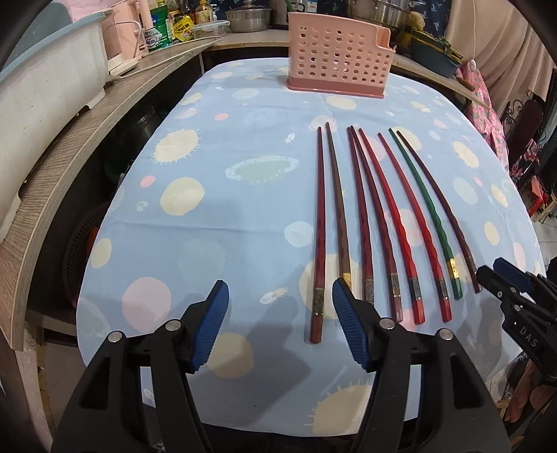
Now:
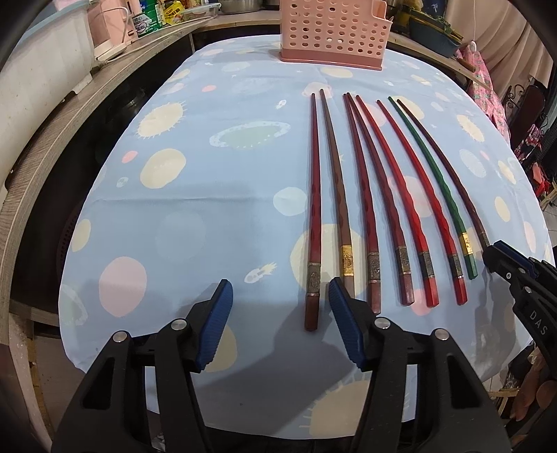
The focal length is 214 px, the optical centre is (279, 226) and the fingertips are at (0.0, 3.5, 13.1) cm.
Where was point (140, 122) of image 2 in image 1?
[156, 146]
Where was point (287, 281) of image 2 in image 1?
[296, 303]
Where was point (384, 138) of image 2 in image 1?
[383, 172]
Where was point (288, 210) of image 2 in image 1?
[297, 242]
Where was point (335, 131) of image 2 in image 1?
[339, 166]
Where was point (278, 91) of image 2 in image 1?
[287, 124]
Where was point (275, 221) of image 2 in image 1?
[286, 251]
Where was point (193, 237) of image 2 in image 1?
[213, 263]
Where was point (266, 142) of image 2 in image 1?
[277, 177]
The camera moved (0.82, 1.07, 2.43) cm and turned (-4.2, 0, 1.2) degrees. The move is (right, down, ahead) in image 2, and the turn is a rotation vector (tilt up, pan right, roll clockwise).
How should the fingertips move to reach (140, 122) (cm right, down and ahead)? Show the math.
Same point in image 1: (156, 146)
Lens distortion: too large to triangulate
Depth by eye ≈ 20.7 cm
Right of the camera ≈ -17.6 cm
Down from the camera ≈ -13.2 cm
Offset = (right, down, depth) − fingertips = (-17.6, -13.2, 20.7) − (0.0, 3.5, 13.1) = (-17.6, -16.7, 7.6) cm
Would the fingertips close on that exact spot? no
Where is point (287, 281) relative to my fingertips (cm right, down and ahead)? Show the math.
Same point in image 1: (296, 303)
Lens distortion: small
Without the rotation = (296, 303) rotated by (4.2, 0, -1.2) degrees = (297, 285)
Shift in x = 297 − 287 = 10 px
Pixels from centre = 297 − 279 = 18 px
Depth = (focal length × move right − pixels from centre × move ahead) ÷ shift = (214 × 0.82 − 18 × 2.43) ÷ 10 = (175.48 − 43.74) ÷ 10 = 131.74 ÷ 10 = 13.2 cm
Right of the camera = (x − centre x) × depth ÷ focal length = (287 − 279) × 13.2 ÷ 214 = 0.5 cm
Down from the camera = (y − centre y) × depth ÷ focal length = (281 − 226) × 13.2 ÷ 214 = 3.4 cm
Offset = (right, down, depth) − fingertips = (0.5, 3.4, 13.2) − (0.0, 3.5, 13.1) = (0.5, -0.1, 0.1) cm
Would the fingertips close on that exact spot? yes
